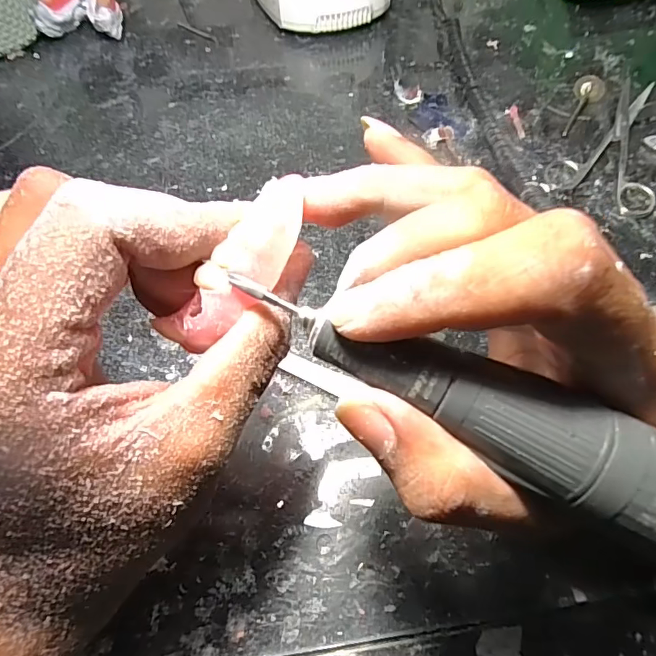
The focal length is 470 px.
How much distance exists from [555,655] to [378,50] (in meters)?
0.43

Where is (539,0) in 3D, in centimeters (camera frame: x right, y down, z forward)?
(19.6, -30.1, 45.0)

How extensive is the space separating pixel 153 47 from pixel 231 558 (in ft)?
1.35

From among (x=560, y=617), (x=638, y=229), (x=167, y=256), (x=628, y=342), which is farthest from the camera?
(x=638, y=229)

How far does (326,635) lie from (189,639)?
0.06 meters

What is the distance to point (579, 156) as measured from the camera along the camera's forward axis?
337 mm

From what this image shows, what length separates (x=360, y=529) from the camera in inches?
8.49

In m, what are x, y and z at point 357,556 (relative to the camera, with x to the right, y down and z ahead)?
(0.013, 0.105, 0.209)

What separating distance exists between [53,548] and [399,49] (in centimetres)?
42.9

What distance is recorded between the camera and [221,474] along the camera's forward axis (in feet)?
0.75

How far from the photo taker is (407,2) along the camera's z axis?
0.44 meters

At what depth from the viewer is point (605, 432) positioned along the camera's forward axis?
0.10 metres

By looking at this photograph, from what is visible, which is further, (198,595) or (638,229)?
(638,229)

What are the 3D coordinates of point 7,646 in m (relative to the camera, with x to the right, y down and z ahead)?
(-0.093, 0.093, 0.134)

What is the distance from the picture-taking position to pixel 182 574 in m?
0.21

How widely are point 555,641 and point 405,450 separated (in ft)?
0.52

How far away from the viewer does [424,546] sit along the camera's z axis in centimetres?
21.0

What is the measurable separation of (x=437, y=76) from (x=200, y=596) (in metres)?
0.40

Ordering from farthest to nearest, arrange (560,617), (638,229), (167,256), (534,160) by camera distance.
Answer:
(534,160)
(638,229)
(560,617)
(167,256)

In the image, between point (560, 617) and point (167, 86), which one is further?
point (167, 86)

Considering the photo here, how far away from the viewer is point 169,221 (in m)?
0.11

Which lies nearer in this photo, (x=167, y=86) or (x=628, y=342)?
(x=628, y=342)

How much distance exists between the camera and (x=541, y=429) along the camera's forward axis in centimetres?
10.1
